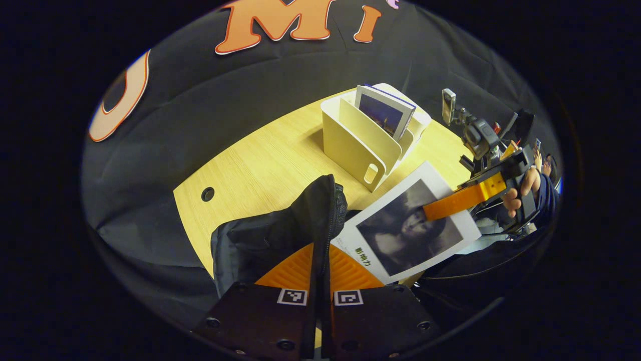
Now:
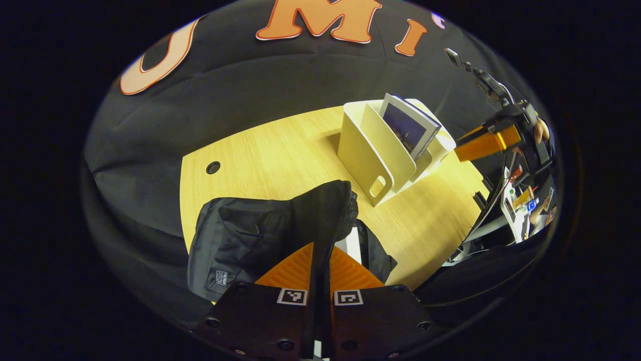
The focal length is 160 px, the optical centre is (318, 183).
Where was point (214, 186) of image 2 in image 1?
[215, 212]
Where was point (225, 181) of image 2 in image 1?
[225, 205]
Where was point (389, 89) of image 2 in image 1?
[355, 78]
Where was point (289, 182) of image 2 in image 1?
[287, 190]
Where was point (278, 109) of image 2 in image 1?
[253, 120]
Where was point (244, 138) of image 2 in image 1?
[228, 157]
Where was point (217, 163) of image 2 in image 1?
[210, 189]
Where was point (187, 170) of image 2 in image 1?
[182, 203]
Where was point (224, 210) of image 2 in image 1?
[232, 233]
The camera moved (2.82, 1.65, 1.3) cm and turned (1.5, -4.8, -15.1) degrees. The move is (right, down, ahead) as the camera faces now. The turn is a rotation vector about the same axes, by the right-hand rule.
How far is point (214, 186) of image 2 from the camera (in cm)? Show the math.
Match in image 1: (215, 212)
Lens distortion: too large to triangulate
Depth by eye ≈ 42.2 cm
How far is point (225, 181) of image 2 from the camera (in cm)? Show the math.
Match in image 1: (225, 205)
Lens distortion: too large to triangulate
Depth by eye ≈ 43.4 cm
